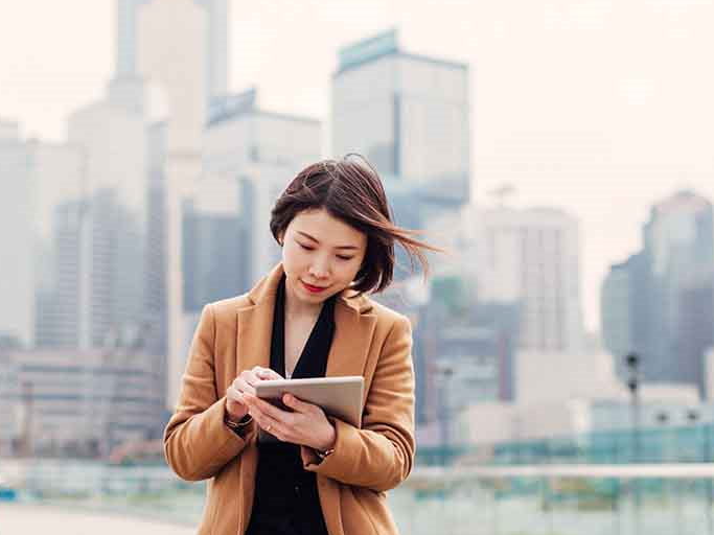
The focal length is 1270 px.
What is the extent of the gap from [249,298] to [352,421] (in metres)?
0.35

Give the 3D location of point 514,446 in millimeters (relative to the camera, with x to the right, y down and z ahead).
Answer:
(1736, 1973, 14044)

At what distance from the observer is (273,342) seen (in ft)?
7.23

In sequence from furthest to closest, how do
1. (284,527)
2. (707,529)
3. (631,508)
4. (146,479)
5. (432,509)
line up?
(146,479) > (432,509) > (631,508) > (707,529) > (284,527)

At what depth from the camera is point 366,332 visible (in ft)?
7.11

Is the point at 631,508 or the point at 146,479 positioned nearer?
the point at 631,508

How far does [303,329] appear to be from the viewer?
222 centimetres

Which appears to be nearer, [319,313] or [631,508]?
[319,313]

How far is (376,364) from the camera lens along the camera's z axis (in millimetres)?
2190

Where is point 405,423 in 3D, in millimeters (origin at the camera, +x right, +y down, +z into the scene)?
(81, 264, 2151)

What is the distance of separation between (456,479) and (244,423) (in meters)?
9.61

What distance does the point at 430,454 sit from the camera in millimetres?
17107

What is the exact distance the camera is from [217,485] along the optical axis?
6.85 ft

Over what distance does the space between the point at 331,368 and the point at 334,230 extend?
0.76 ft

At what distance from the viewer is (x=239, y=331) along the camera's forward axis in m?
2.18

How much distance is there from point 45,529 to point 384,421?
20172mm

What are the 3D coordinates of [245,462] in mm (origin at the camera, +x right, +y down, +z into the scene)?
(-180, 314, 2047)

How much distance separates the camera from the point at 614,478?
26.2 feet

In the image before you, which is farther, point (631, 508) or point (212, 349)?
point (631, 508)

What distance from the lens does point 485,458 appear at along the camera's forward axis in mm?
14718

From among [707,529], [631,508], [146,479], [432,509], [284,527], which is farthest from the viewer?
[146,479]

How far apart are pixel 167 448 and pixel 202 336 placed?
204 millimetres

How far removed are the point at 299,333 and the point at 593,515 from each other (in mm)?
6576
